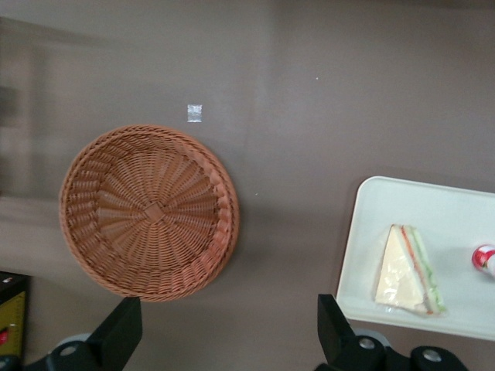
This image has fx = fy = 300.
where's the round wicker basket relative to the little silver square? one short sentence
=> The basket is next to the silver square, just below it in the view.
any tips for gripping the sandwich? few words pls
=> Grip gently, avoid squashing it.
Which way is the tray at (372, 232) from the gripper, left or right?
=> Right for the tray at (372, 232).
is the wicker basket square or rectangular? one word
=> Round.
